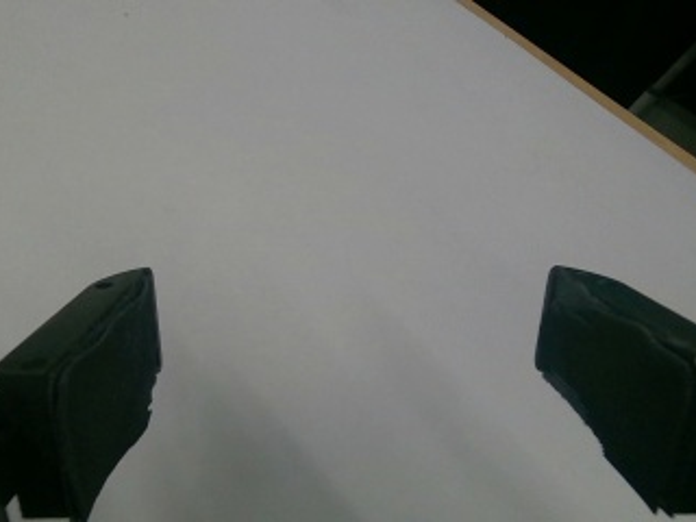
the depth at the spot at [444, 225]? Roughly 22.0 cm
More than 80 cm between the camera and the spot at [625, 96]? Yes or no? Yes
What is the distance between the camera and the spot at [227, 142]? Roughly 20.1 cm
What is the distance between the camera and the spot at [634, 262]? Roughly 25.9 cm
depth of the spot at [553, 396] Roughly 18.0 cm
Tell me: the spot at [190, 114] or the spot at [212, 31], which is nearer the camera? The spot at [190, 114]
